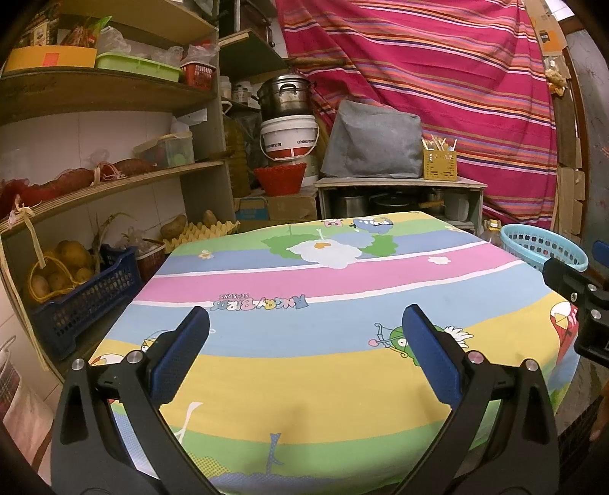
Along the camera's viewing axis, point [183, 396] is 165 millimetres out.
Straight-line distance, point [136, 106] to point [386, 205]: 1107 millimetres.
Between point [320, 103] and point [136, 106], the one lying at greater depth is point [320, 103].
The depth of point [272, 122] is 1050 millimetres.
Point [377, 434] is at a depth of 125 millimetres.
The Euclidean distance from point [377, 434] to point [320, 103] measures 1434 millimetres.
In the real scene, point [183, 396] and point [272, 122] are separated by 1154 millimetres, point to point.
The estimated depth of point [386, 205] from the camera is 989 millimetres.
